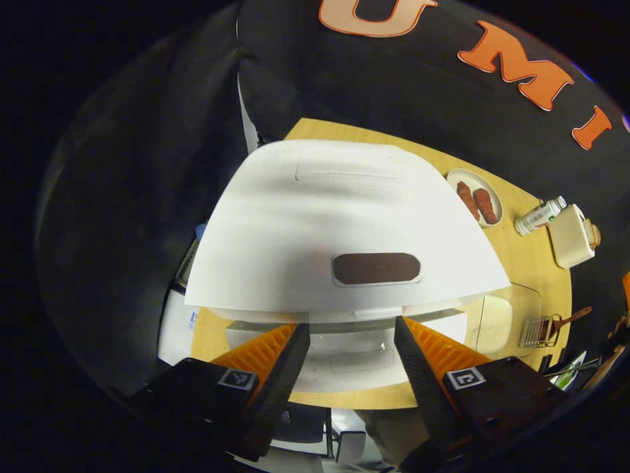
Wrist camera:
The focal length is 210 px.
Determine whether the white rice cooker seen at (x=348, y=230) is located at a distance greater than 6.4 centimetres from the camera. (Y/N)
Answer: Y.
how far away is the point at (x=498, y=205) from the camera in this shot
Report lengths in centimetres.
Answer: ~42.3 centimetres.
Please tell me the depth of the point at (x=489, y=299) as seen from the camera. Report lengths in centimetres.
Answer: ~28.4 centimetres.
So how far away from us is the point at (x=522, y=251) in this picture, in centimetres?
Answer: ~36.8 centimetres.
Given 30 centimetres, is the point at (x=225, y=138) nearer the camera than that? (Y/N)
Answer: N.
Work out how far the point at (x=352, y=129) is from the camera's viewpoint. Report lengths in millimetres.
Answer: ~561 millimetres.
